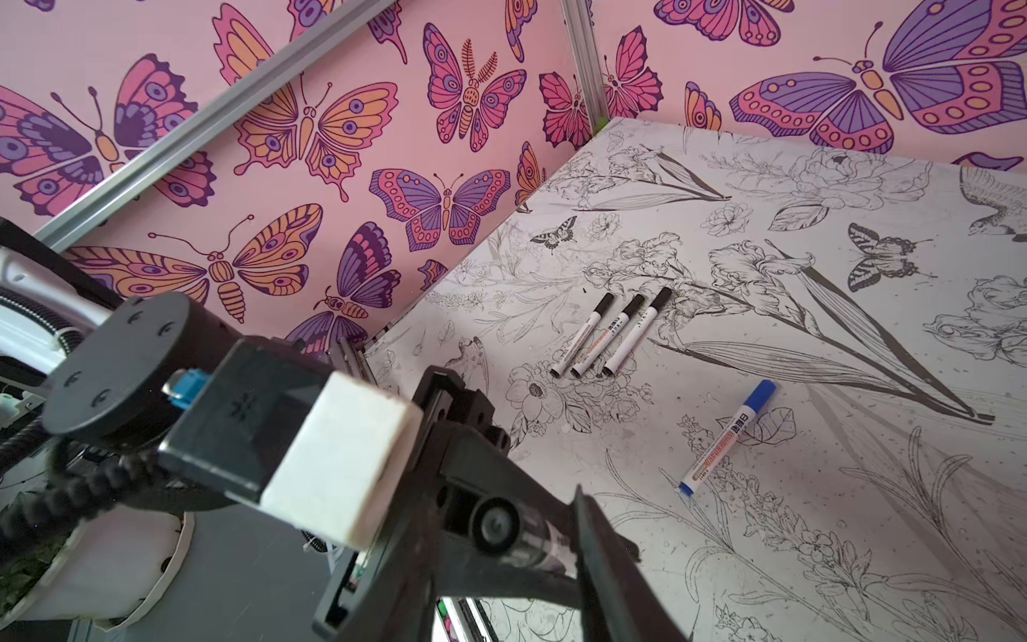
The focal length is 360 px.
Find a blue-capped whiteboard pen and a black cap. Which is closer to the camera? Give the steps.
Blue-capped whiteboard pen: pixel (757, 399), depth: about 35.9 cm
Black cap: pixel (665, 295), depth: about 47.1 cm
Depths: 35.9 < 47.1
Closer: blue-capped whiteboard pen
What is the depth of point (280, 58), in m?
0.48
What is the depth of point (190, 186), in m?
0.51
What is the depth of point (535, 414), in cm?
46.3
